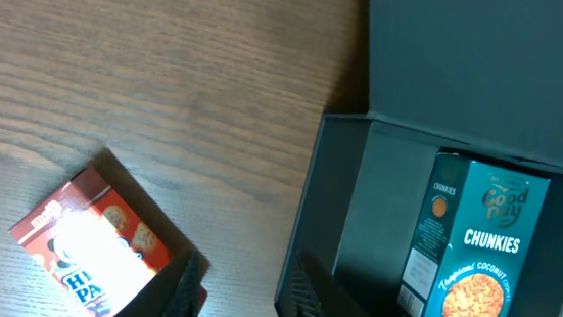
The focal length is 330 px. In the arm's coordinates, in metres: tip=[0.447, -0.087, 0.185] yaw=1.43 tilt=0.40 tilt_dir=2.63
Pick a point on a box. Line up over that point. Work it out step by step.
Box: at (482, 202)
Where the gripper would land: (208, 167)
Offset right in the picture: about 0.222 m
Offset up in the picture: about -0.026 m
Picture right, in the arm's axes = (cos(yaw), sin(yaw)) = (cos(1.43), sin(1.43)) = (0.140, 0.990)
Picture up, in the arm's axes = (-sin(yaw), cos(yaw)) = (-0.990, 0.140)
Move = offset right * picture right + offset up * picture up = 0.222 * (0.140, 0.990) + (-0.026) * (-0.990, 0.140) = (0.057, 0.216) m
Goal = tip + move = (0.447, -0.087) + (0.057, 0.216) = (0.504, 0.129) m
Length of the move = sqrt(0.057^2 + 0.216^2) = 0.223 m
Lined up already (within 0.02 m)? 0.223 >= 0.02, so no
